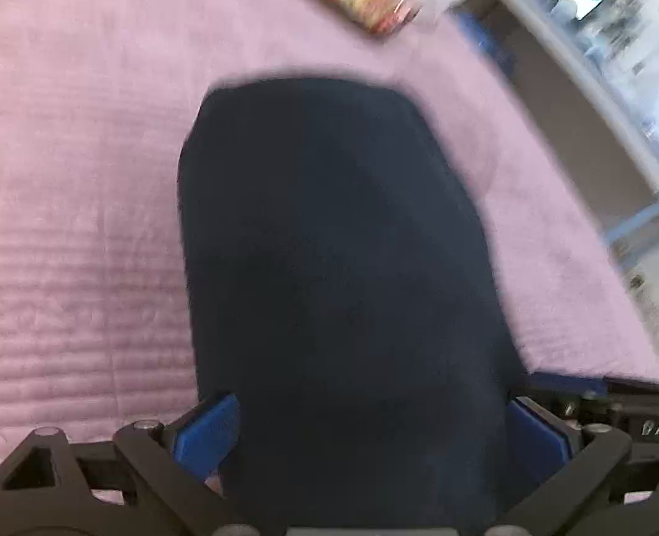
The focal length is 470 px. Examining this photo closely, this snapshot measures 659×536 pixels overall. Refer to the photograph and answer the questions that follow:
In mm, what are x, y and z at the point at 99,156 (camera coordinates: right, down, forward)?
(-143, -69, 258)

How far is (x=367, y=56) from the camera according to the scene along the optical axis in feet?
1.863

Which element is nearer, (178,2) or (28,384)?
(28,384)

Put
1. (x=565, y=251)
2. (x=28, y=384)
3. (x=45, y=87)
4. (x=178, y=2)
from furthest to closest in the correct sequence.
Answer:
(x=565, y=251) > (x=178, y=2) > (x=45, y=87) > (x=28, y=384)

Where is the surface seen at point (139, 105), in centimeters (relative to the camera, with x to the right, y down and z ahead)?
(-13.7, -11.5, 29.9)

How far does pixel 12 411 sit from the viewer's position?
0.161m

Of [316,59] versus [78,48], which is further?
[316,59]

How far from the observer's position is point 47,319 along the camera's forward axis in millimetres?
193

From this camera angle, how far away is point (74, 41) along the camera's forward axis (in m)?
0.294

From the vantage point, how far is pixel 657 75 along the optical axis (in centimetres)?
154.0

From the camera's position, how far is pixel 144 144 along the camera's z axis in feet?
0.931

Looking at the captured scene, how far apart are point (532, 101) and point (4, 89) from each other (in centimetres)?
226.7

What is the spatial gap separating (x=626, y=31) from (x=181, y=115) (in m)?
2.213

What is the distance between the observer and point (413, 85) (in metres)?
0.603

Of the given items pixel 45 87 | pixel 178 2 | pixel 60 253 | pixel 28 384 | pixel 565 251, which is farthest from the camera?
pixel 565 251

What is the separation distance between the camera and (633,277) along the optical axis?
5.467ft

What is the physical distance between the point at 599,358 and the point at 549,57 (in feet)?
6.517

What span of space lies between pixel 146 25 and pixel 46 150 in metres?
0.184

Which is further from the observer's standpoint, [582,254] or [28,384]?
[582,254]

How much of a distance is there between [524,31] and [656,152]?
123.6 cm

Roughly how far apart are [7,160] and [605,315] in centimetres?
69.4

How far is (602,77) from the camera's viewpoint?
50.32 inches

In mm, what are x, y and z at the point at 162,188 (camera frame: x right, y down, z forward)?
(-104, -49, 275)
